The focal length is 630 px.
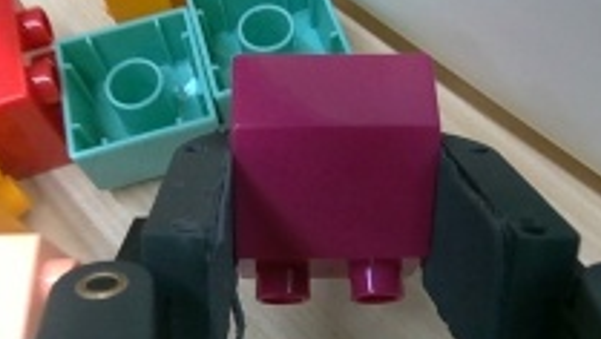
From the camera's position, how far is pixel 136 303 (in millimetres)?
64

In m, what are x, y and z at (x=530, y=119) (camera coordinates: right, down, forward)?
(0.050, -0.011, 0.138)

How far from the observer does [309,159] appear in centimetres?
8.1

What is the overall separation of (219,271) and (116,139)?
0.264 ft

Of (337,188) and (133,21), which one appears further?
(133,21)

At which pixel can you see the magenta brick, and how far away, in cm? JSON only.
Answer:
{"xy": [329, 173], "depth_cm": 8.2}

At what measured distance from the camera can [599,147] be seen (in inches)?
5.04

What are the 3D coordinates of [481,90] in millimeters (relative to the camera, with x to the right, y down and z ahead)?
(41, -18, 143)

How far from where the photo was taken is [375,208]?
0.279 feet

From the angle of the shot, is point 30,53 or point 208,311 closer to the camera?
point 208,311

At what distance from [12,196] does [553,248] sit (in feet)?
0.369

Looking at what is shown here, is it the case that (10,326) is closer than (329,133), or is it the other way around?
(329,133)

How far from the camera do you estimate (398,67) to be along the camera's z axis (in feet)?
0.274

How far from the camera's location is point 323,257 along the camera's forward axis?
0.286 feet

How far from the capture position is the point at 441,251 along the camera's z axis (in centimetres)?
8.5

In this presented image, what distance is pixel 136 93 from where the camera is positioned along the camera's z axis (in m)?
0.144

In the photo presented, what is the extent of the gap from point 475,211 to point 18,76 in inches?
3.84

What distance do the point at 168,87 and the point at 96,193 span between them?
1.27 inches
